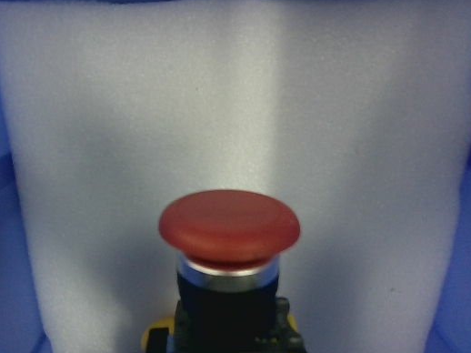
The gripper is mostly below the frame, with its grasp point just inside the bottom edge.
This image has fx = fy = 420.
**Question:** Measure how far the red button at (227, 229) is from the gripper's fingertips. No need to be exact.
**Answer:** Around 6 cm to the red button at (227, 229).

